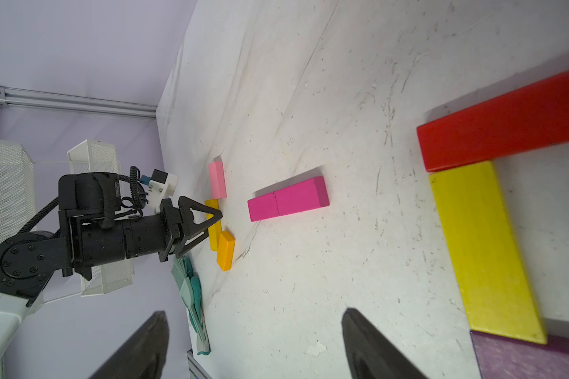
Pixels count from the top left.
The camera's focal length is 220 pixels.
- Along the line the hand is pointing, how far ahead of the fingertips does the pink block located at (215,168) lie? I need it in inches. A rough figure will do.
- Approximately 12 in
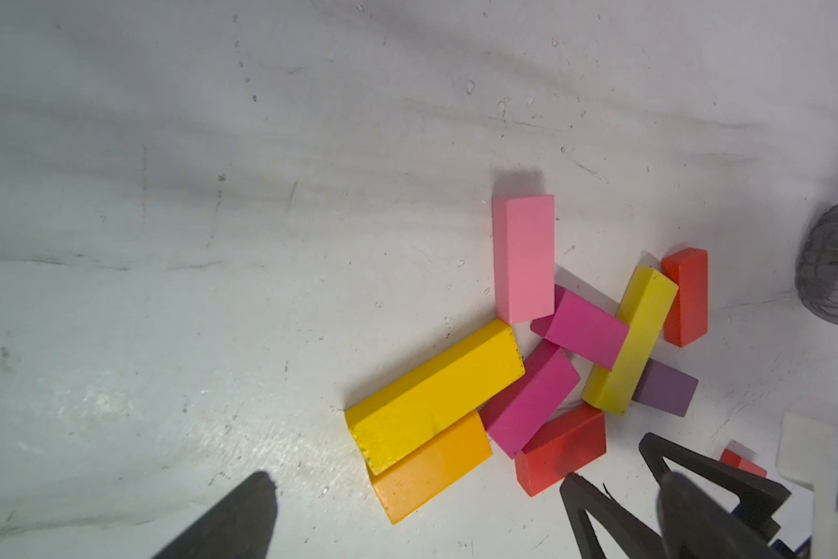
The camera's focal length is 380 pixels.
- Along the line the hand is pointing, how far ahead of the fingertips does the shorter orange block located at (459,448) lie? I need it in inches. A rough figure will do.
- Approximately 3 in
